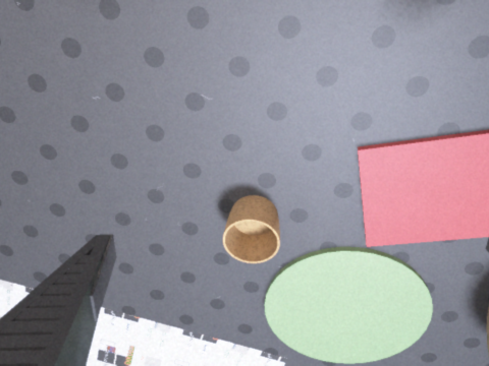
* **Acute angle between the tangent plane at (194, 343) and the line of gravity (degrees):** 90
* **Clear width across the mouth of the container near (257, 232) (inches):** 1.1
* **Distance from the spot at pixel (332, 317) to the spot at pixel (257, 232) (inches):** 3.2
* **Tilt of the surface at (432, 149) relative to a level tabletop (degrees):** 0
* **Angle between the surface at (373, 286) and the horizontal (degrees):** 0
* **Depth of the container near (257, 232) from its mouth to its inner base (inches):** 0.8
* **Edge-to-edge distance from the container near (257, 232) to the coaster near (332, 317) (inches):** 1.0
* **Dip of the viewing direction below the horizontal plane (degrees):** 56
